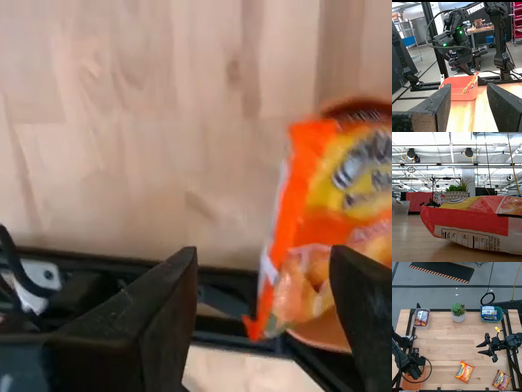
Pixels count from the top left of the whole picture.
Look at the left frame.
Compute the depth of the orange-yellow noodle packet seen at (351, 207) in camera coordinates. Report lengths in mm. That's 171 mm.
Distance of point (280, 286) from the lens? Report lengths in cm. 18.1 cm, roughly.
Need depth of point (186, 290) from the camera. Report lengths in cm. Somewhere near 8.6 cm.
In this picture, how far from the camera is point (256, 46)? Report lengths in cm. Roughly 22.6 cm from the viewpoint.
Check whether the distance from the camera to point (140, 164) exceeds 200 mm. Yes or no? Yes
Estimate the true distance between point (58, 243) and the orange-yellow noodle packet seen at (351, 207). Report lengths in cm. About 26.9 cm, straight-line.
